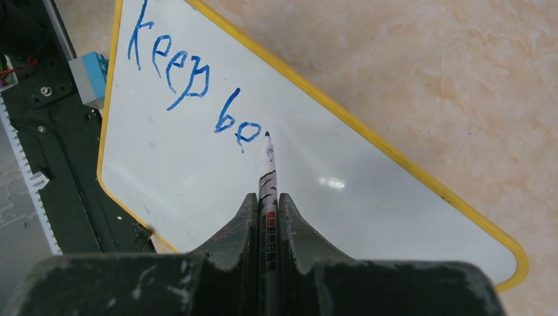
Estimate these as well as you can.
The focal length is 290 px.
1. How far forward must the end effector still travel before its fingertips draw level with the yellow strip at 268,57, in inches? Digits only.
3.7
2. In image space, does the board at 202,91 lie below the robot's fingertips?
no
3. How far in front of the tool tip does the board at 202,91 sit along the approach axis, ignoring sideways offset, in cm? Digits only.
10.6
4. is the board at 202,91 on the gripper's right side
no
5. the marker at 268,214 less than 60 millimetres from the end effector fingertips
yes
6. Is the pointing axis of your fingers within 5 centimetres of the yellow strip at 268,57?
yes
